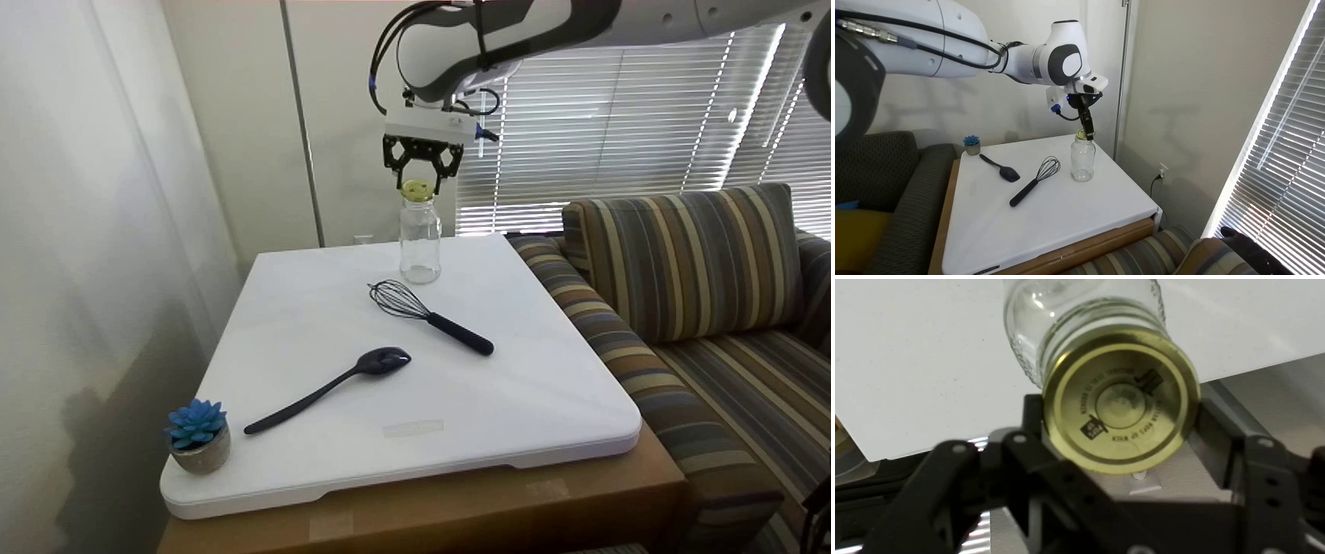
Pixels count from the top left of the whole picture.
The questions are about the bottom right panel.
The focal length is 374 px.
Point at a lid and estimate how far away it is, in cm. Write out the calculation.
Location: (1128, 442)
Endpoints: (1043, 399), (1199, 399)
Apparent size = 1199 - 1043 = 156 px
Physical size ~ 6.3 cm
Depth = focal length * physical size / apparent size = 374 * 6.3 / 156 = 15.1 cm
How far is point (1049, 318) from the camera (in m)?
0.178
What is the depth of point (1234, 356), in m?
0.397
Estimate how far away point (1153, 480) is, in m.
0.718
